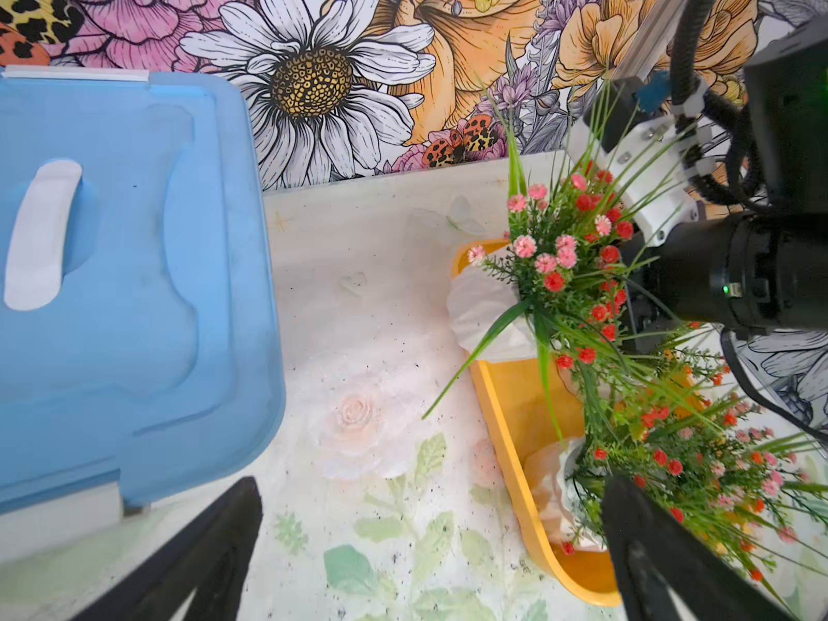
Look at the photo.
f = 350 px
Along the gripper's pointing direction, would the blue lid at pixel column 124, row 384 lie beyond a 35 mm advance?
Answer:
yes
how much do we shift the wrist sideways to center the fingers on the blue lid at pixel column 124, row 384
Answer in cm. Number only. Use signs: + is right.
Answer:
-16.5
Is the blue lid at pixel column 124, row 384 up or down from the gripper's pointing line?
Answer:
down
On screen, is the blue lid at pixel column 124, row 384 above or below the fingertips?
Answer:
above
